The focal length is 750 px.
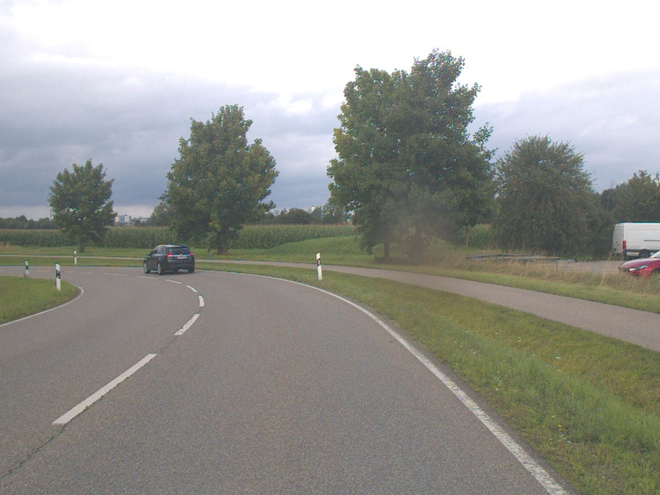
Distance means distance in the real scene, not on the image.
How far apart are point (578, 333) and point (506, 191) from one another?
39.7 metres

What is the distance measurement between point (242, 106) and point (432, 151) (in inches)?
948

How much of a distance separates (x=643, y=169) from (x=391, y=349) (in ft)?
181

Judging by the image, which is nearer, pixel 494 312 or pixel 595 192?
pixel 494 312

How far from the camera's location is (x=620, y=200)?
2371 inches

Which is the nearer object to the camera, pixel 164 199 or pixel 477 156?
pixel 477 156

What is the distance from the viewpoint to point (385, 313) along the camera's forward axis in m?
15.2

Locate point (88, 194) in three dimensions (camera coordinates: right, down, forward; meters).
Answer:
(-22.00, -4.59, 67.91)

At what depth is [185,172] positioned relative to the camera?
2253 inches

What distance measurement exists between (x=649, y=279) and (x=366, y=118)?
22097 millimetres

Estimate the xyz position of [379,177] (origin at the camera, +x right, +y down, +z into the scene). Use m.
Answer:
(2.68, -3.61, 40.45)

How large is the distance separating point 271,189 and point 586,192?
2455cm

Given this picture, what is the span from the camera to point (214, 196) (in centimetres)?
5747

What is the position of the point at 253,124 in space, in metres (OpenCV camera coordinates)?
(-6.06, -9.20, 58.58)

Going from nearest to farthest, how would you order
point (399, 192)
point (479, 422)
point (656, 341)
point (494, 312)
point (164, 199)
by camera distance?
point (479, 422) → point (656, 341) → point (494, 312) → point (399, 192) → point (164, 199)

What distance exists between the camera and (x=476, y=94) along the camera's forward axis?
41.3 m

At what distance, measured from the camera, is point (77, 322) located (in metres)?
14.9

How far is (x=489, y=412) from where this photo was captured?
653cm

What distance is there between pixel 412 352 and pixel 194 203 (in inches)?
1902

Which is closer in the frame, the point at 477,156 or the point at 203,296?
the point at 203,296

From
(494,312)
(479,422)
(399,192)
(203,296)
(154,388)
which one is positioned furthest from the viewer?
(399,192)

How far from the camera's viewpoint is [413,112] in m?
38.8

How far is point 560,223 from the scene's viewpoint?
2022 inches
